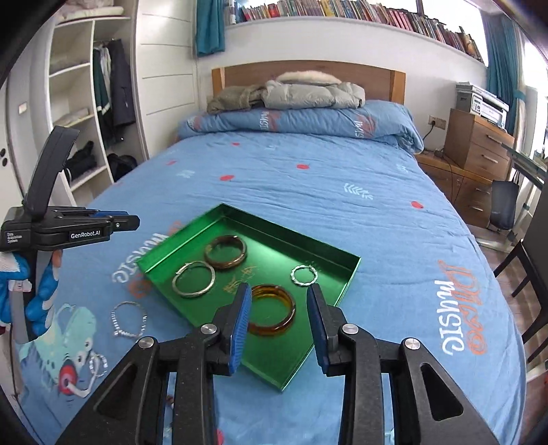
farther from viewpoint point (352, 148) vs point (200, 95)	point (200, 95)
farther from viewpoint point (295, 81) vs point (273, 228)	point (295, 81)
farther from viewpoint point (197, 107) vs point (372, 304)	point (197, 107)
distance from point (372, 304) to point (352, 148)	0.824 m
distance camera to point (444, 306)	0.248 m
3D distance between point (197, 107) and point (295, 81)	1.091 m
